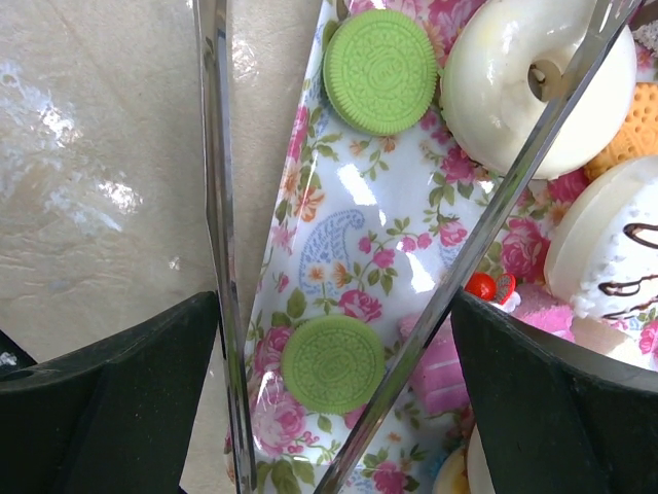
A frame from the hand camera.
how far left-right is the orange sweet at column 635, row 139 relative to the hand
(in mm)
128 millimetres right
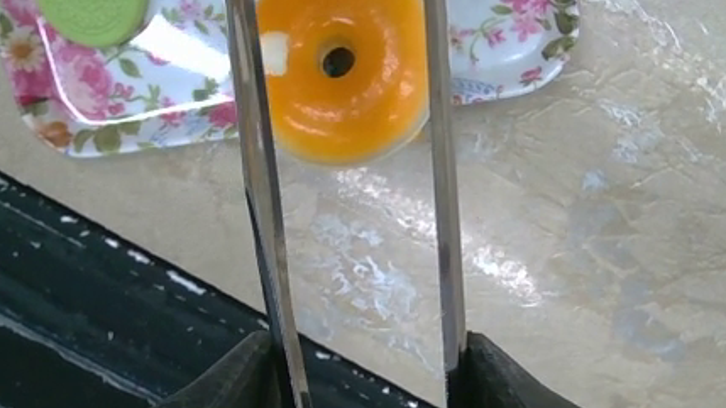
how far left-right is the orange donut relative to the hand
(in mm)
10 millimetres left
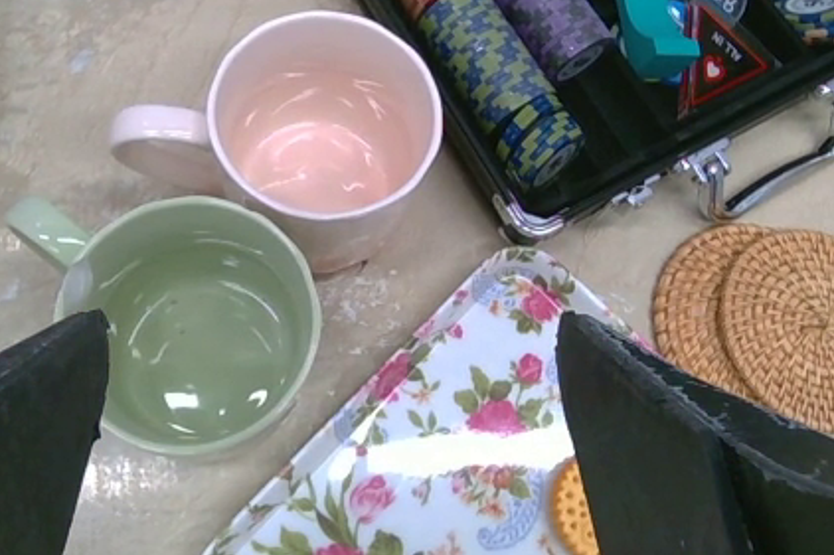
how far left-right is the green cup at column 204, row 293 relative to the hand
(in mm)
64 millimetres left
